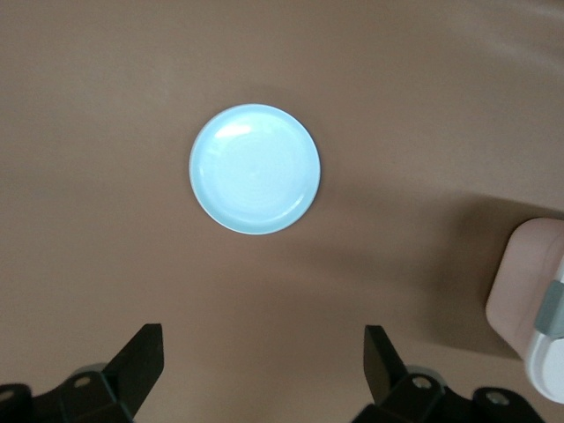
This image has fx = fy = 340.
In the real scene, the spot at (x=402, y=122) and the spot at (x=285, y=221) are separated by 0.225 meters, point to point.
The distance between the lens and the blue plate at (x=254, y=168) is 0.500 meters.
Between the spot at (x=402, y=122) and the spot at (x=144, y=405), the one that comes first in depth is the spot at (x=402, y=122).
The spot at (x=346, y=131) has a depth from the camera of 0.499 meters.
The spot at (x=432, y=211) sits 0.524 meters from the camera.
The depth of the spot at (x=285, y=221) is 0.510 meters.
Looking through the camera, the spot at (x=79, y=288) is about 0.537 meters away.
